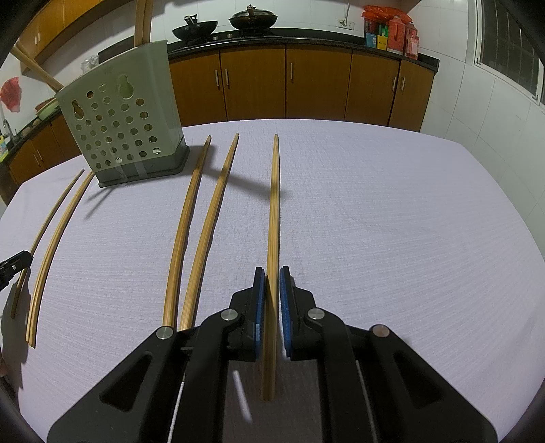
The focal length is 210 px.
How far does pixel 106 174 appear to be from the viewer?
0.20 meters

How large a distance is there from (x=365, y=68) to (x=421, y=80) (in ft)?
1.71

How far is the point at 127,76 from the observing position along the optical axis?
11.9 cm

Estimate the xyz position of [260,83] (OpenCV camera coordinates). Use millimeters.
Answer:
(-72, -843, 1088)

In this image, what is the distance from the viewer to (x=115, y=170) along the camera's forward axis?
0.20 meters

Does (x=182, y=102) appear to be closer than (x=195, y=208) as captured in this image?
No

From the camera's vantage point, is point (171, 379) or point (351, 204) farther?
point (351, 204)

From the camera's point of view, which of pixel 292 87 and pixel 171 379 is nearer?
pixel 171 379

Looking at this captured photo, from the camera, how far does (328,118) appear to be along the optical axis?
4.290 ft

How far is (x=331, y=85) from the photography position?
1118mm

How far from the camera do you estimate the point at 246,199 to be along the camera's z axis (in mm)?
186

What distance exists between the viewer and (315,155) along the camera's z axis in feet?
0.76

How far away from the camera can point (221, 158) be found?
0.757ft

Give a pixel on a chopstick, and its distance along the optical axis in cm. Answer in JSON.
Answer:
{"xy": [273, 211], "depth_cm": 17.3}

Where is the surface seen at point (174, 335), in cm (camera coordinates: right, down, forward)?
(-3.6, 4.2, 6.3)

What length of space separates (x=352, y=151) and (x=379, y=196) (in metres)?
0.08

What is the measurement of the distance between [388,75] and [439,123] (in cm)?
55.8

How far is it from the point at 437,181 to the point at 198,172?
11.61 inches
